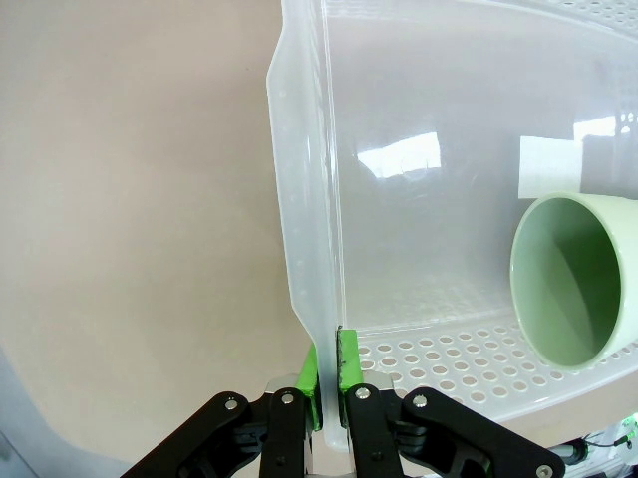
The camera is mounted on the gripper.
the depth at pixel (536, 270)? Reply in plain English.
Answer:
Approximately 17.6 cm.
Along the viewing direction, how far away is pixel (581, 157)? Reply in plain English.
Answer:
The camera is 17.6 cm from pixel (581, 157).
camera to pixel (178, 275) longer than camera to pixel (489, 119)?
Answer:
yep
What's the z-distance of pixel (365, 386) from the camera? Reply in plain English.
Answer:
10.1 cm.
depth check: pixel (477, 427) vs pixel (218, 300), which is farther
Reply in plain English.
Answer:
That's pixel (218, 300).
What is the distance between pixel (218, 300) and pixel (477, 427), measured point to point? Reply in plain English.
Answer:
It's about 19.7 cm.
